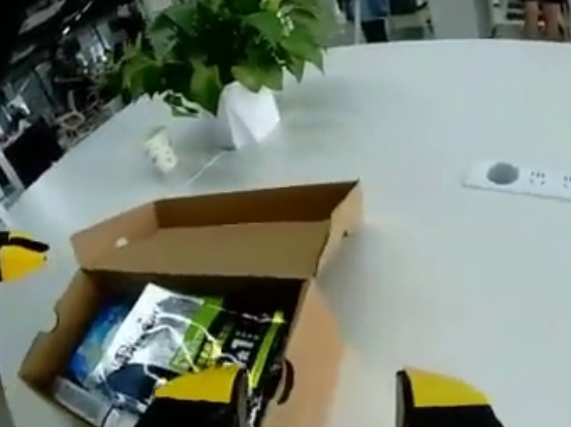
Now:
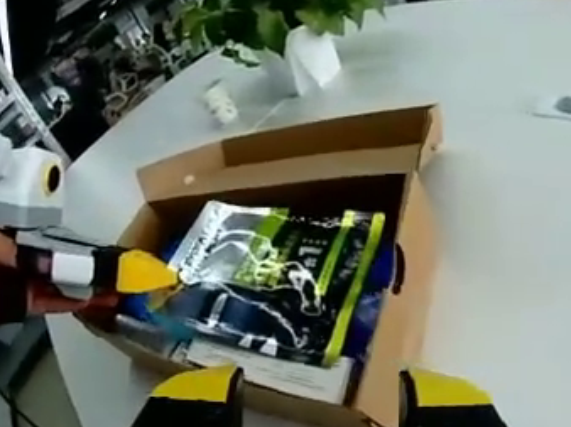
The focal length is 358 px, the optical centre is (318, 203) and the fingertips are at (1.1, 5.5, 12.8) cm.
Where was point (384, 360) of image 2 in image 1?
out of view
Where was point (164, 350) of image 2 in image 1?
[98, 417]
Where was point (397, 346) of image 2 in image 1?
out of view
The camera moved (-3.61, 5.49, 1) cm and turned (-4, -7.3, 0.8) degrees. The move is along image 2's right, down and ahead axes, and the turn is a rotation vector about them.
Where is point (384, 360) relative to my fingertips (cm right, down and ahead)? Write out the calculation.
Match in image 1: out of view, so can't triangulate
Estimated depth ≈ 16.0 cm
Right of the camera ≈ 3.2 cm
Down from the camera ≈ 7.6 cm
From the fingertips = (right, down, depth) - fingertips = (3.2, 7.6, 16.0) - (1.1, 5.5, 12.8) = (2.1, 2.1, 3.2) cm
Between the fingers? no
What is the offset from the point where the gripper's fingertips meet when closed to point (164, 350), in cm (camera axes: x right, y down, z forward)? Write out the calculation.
Match in image 1: (98, 417)
Lens distortion: too large to triangulate
Estimated depth ≈ 25.6 cm
Right of the camera ≈ -12.6 cm
Down from the camera ≈ 12.1 cm
From the fingertips = (right, down, depth) - fingertips = (-12.6, 12.1, 25.6) - (1.1, 5.5, 12.8) = (-13.7, 6.6, 12.8) cm
Between the fingers? no
